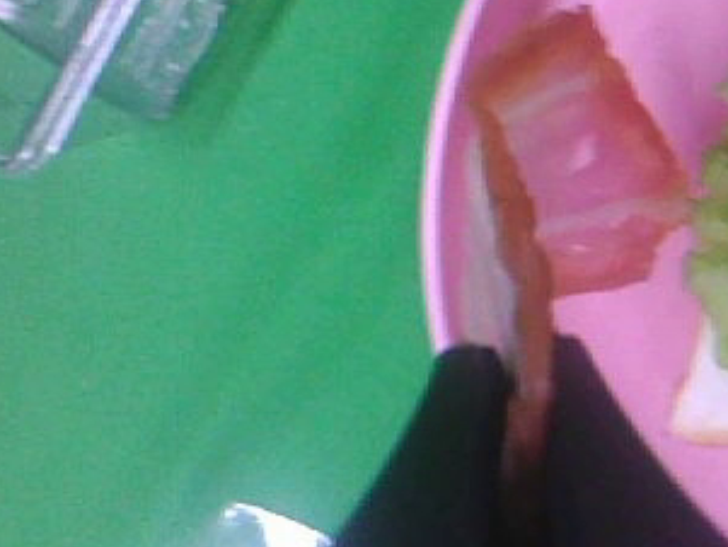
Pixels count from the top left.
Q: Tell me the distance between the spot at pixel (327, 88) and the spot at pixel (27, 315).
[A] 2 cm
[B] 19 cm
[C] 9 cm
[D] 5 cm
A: [C]
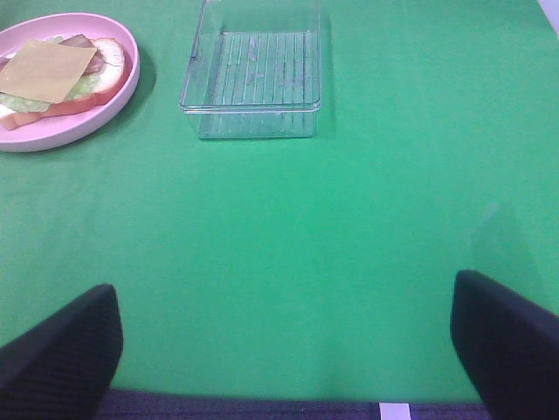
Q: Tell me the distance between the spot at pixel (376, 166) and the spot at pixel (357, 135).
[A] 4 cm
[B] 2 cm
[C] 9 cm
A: [A]
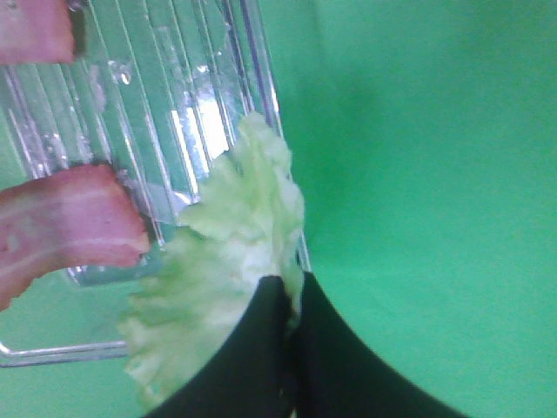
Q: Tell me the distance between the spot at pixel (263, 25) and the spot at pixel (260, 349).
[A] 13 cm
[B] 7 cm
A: [A]
